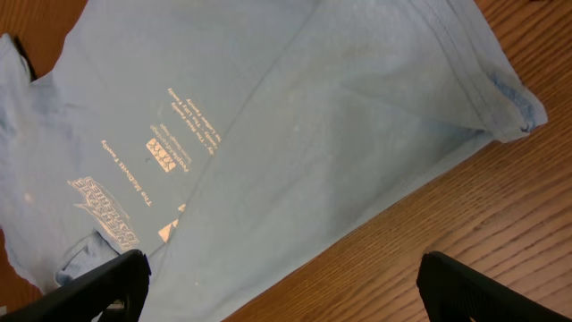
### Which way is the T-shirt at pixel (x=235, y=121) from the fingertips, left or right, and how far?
left by 48 millimetres

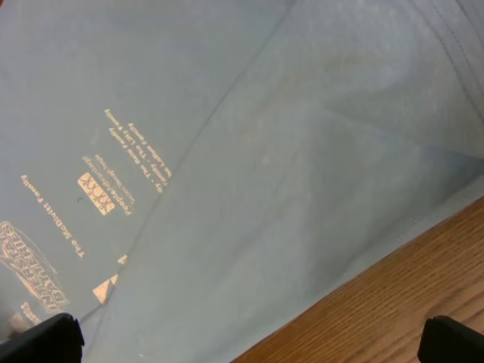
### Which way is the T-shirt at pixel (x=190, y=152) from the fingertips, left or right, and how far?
left by 48 millimetres

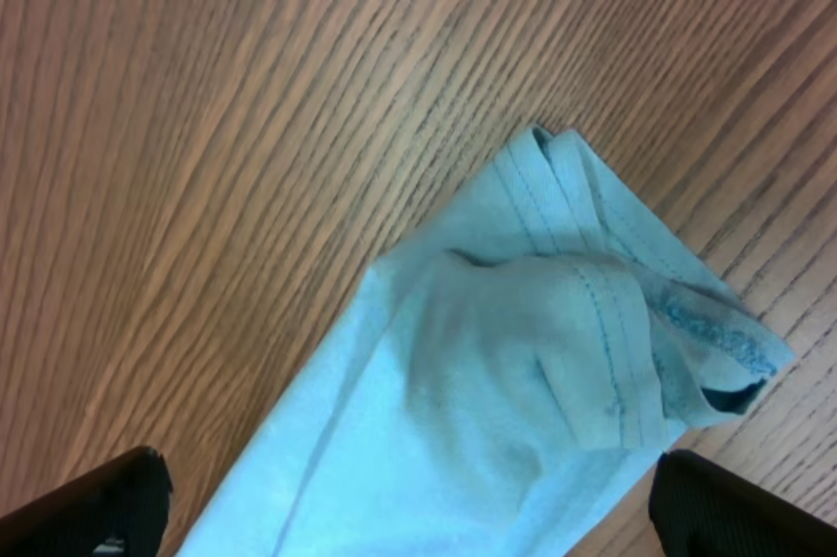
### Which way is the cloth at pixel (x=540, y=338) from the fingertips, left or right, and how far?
right by 40 millimetres

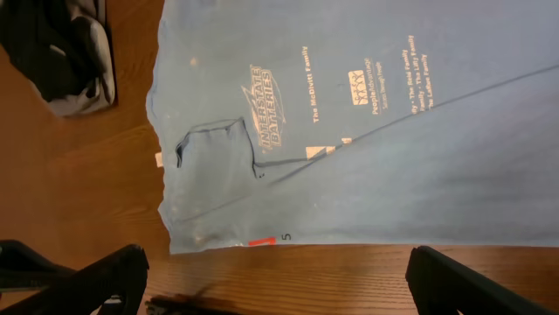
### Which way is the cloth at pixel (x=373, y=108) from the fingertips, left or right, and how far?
right by 110 millimetres

